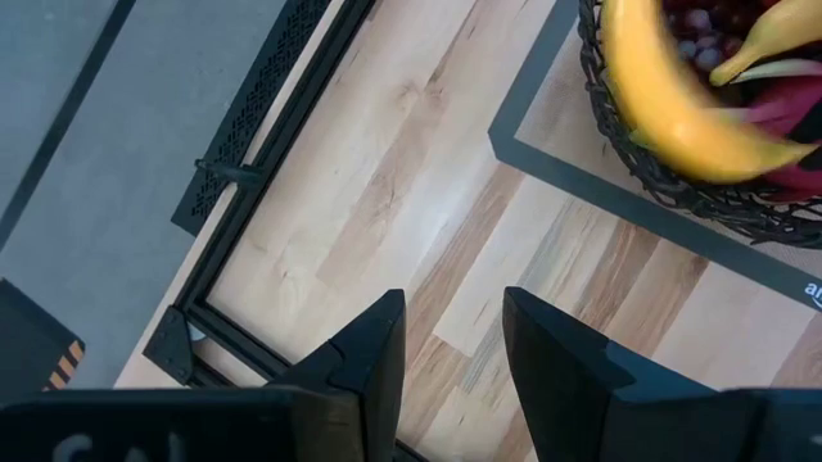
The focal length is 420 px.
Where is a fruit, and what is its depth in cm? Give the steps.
Location: (712, 146)
Endpoints: (603, 28), (760, 174)
Apparent span = √((760 − 603)² + (174 − 28)²) = 214 px
Physical span ≈ 15.1 cm
Depth = focal length × physical span / apparent span = 420 × 15.1 / 214 = 29.6 cm
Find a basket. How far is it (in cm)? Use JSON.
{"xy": [786, 223], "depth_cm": 27.5}
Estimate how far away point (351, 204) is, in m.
0.43
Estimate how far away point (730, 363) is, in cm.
35.3
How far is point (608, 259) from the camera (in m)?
0.38
